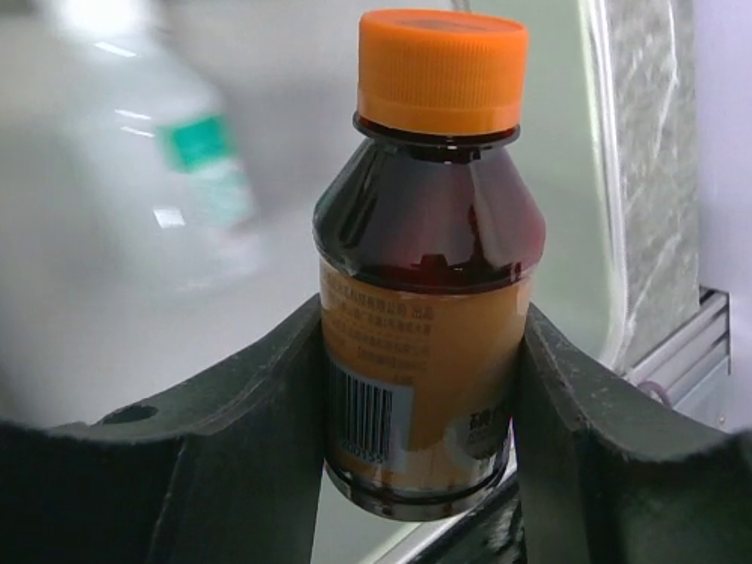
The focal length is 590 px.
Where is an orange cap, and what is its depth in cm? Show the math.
Position in the image: (440, 71)
Edges: (358, 66), (524, 79)
Apparent size = sqrt((524 - 358)^2 + (79 - 66)^2) = 167 px
Physical size ≈ 2.7 cm
Depth = focal length * physical size / apparent size = 590 * 2.7 / 167 = 9.5 cm
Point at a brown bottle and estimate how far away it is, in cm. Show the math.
Position in the image: (430, 229)
Edges: (321, 265), (535, 265)
Apparent size = 535 - 321 = 214 px
Physical size ≈ 3.8 cm
Depth = focal length * physical size / apparent size = 590 * 3.8 / 214 = 10.5 cm
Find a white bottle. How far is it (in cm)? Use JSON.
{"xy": [145, 124], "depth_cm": 17.1}
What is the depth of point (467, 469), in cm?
11.6
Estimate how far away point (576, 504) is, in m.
0.064
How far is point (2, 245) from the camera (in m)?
0.193
